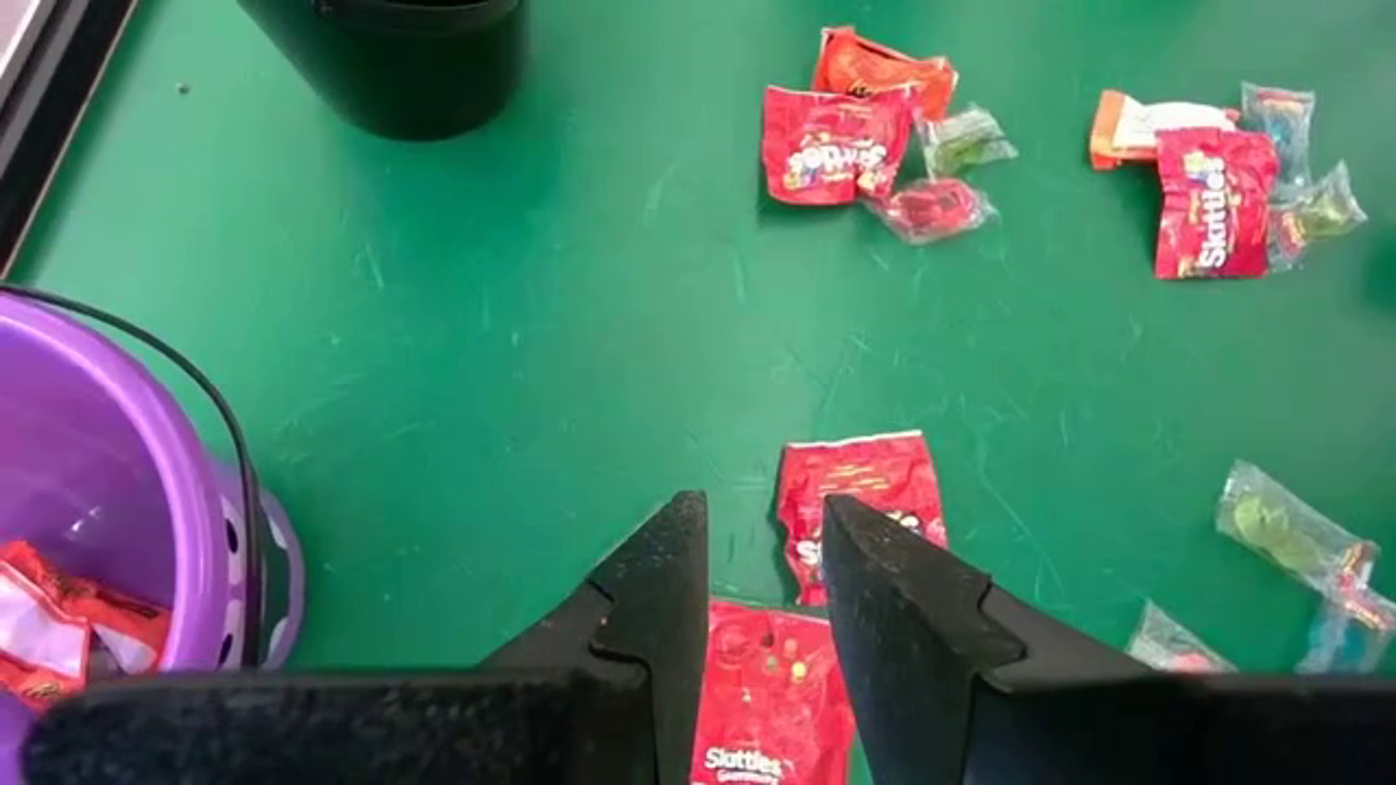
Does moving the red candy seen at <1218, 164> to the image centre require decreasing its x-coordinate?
Yes
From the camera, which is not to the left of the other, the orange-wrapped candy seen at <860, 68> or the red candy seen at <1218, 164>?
The red candy
